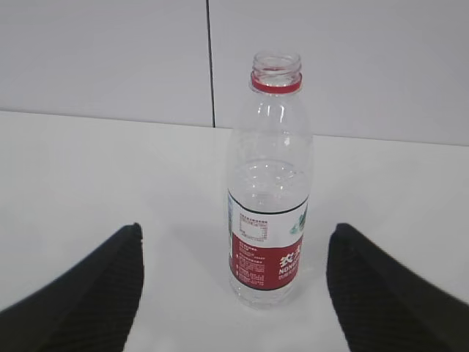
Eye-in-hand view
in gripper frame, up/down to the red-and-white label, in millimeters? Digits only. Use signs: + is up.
-88
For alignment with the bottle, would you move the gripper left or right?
right
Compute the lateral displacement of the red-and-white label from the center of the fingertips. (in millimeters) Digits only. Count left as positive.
-26
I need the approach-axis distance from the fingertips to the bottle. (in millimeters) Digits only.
115
